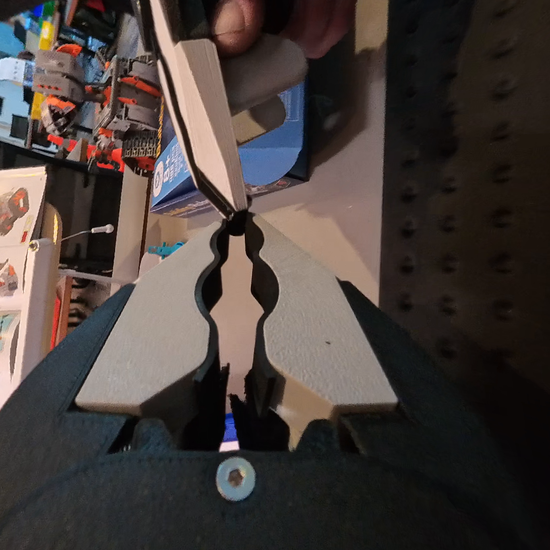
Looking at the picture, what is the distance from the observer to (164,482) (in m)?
0.049

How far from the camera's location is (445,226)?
0.186 m

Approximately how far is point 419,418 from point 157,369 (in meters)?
0.053

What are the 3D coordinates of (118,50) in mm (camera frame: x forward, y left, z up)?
(3710, 1992, 2853)

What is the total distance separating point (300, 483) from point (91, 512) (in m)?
0.030

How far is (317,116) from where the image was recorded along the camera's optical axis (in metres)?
0.284

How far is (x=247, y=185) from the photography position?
29.0 cm

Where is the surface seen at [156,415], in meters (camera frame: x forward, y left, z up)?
(0.063, 0.024, -0.027)

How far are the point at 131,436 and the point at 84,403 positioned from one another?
12mm

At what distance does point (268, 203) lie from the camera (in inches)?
12.73

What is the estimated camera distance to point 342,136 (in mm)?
263

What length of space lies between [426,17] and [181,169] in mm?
219

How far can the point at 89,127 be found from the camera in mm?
3971

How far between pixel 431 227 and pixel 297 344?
0.479 ft

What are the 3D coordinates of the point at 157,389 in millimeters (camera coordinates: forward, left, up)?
(65, 24, -23)

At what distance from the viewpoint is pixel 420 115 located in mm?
200

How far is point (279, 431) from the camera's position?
0.909 ft
